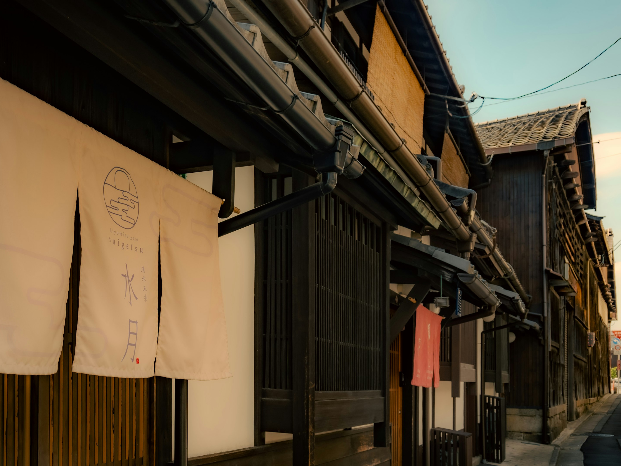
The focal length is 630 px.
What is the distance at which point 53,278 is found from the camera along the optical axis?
2.89 m

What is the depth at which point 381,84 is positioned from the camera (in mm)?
8835

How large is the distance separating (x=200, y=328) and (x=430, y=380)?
6.62 m

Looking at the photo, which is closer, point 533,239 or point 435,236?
point 435,236

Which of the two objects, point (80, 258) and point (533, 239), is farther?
point (533, 239)

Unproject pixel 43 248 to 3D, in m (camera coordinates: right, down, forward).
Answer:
(-1.24, 0.07, 2.84)

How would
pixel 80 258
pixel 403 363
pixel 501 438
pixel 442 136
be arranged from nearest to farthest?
pixel 80 258 < pixel 403 363 < pixel 442 136 < pixel 501 438

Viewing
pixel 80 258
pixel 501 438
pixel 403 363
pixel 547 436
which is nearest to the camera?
pixel 80 258

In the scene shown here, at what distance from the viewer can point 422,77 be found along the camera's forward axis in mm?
11351

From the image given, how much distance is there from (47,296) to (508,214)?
23027 mm

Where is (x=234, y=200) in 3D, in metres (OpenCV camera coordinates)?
(-0.56, -0.23, 4.56)

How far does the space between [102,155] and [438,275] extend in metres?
6.21

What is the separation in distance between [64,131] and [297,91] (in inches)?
53.2

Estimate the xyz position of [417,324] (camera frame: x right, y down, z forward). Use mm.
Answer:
(1594, 1364, 9439)

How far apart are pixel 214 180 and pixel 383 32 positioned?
5.37m

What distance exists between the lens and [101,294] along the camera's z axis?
128 inches

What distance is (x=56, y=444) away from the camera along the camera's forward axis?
131 inches

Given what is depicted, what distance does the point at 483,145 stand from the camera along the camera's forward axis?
825 inches

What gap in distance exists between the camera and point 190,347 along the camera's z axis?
4.00 meters

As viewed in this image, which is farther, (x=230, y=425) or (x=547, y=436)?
(x=547, y=436)

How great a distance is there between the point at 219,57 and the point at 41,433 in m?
2.13

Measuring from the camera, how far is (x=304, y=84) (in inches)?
230

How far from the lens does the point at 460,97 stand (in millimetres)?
12010
